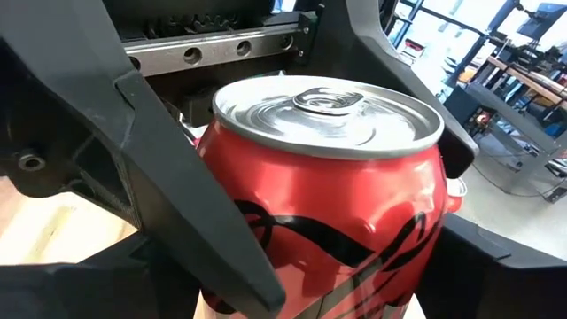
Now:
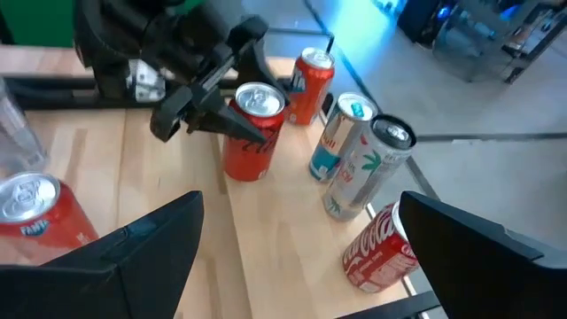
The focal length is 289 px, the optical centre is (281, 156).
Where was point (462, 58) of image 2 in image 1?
[499, 166]
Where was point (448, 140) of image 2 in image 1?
hidden
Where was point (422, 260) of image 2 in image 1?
on the gripper
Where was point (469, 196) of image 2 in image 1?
out of view
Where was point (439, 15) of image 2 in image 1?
[478, 119]
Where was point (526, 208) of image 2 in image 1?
out of view
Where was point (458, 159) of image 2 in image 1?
hidden
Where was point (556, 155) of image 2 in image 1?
out of view
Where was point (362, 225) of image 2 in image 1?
out of view
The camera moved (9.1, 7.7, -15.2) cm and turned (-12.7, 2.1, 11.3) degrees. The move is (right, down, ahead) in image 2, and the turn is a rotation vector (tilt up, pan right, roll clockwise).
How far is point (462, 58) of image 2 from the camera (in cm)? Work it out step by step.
Same point in image 1: (499, 166)
Lens distortion: small
With the camera's turn undone = (499, 166) rotated by (12.7, -2.1, -11.3) degrees = (481, 60)
Disparity in x = 481 - 462 = 19 px
Pixels from centre = 481 - 281 = 200 px
Depth = (focal length × move right - pixels from centre × move ahead) / disparity = (289 × 9.1 - 200 × (-15.2)) / 19 = (2629.9 - (-3040)) / 19 = 5669.9 / 19 = 298.4 cm
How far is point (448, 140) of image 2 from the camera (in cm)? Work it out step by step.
Same point in image 1: hidden, so can't triangulate
Depth by eye ≈ 205.1 cm
